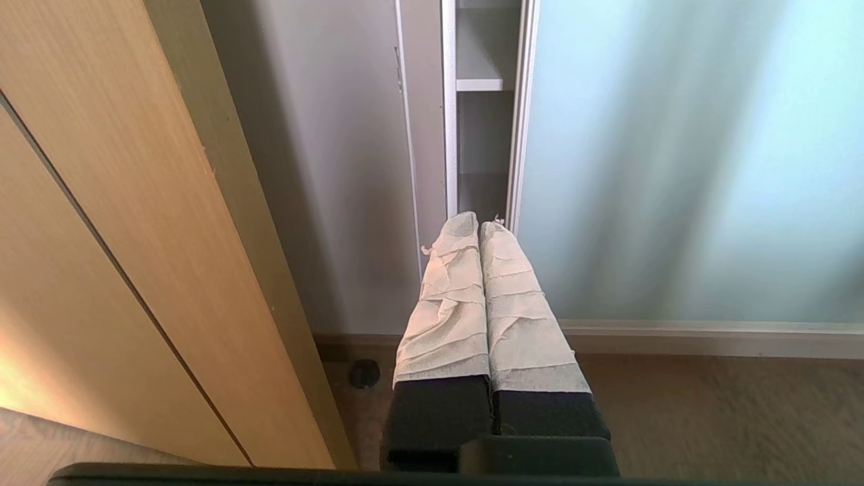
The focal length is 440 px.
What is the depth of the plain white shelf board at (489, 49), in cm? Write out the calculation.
True span ≈ 7.5 cm
Edges: (456, 49), (517, 49)
Apparent span = 517 - 456 = 61 px
Distance = focal length × true span / apparent span = 440 × 7.5 / 61 = 54.1 cm
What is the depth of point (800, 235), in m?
0.71
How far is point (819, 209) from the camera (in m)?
0.67
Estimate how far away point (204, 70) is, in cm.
27.5
